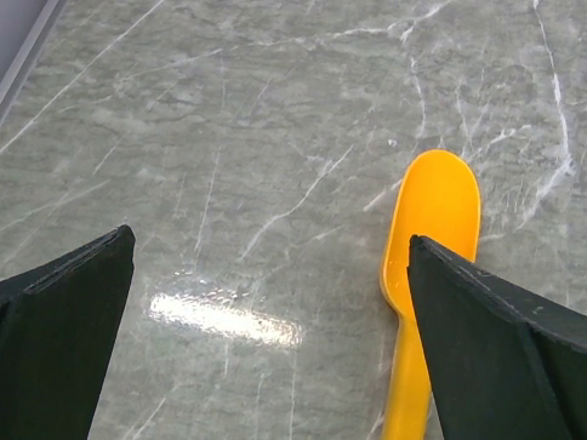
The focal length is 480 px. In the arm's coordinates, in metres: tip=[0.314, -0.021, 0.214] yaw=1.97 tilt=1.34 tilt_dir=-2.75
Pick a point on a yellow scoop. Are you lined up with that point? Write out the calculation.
Yellow scoop: at (438, 203)
Where the gripper would land if lowered straight down: (267, 341)
Gap right in the image ≈ 0.112 m
Gap up in the image ≈ 0.083 m
Image right, in the arm's axes = (cos(yaw), sin(yaw)) = (cos(1.97), sin(1.97)) = (-0.389, 0.921)
Image up, in the arm's axes = (-sin(yaw), cos(yaw)) = (-0.921, -0.389)
Move = gap right × image right + gap up × image up = 0.112 × (-0.389, 0.921) + 0.083 × (-0.921, -0.389) = (-0.120, 0.071) m
New position = tip + move = (0.314, -0.021) + (-0.120, 0.071) = (0.194, 0.050) m
Distance to move = √((-0.120)² + 0.071²) = 0.139 m
Lined up (within 0.02 m)? 0.139 ≥ 0.02, so no
